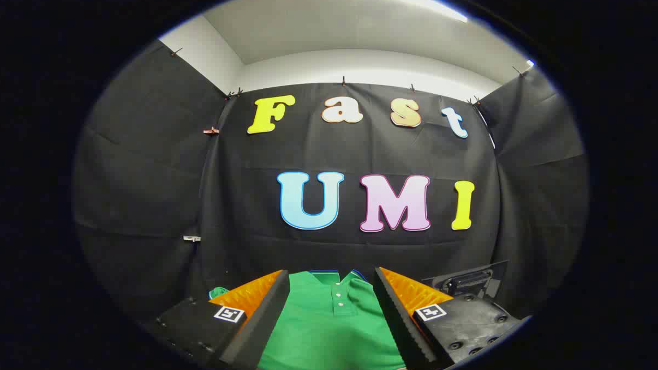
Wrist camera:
<question>distance from camera to the spot at pixel (223, 138) (m)?</question>
<answer>That's 1.085m.</answer>
<question>camera to the spot at pixel (286, 123) longer than camera to the spot at pixel (452, 174)?</question>
<answer>yes</answer>
<question>how far apart the spot at pixel (223, 138) and the spot at pixel (440, 268)
Report lengths in m.</question>
<answer>I get 1.684m.</answer>
<question>From this vantage point, how far off is the spot at pixel (381, 159) (m)?</question>
<answer>It's roughly 0.920m from the lens.</answer>
